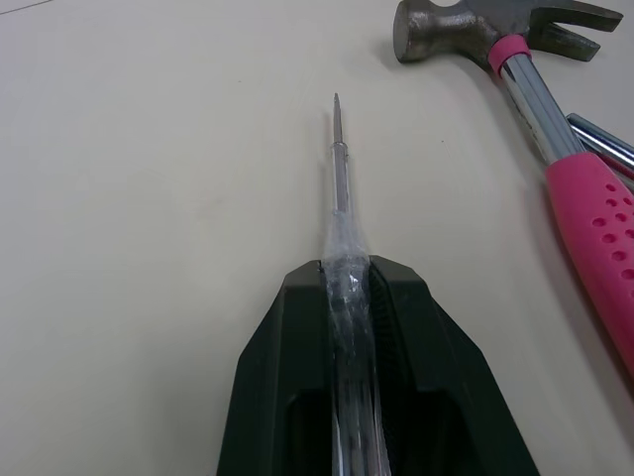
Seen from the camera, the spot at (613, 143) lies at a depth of 11.4cm.
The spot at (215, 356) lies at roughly 9.2cm from the camera.
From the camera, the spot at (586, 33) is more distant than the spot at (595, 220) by 4.4cm.
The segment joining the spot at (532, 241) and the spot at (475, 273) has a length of 2.0cm.
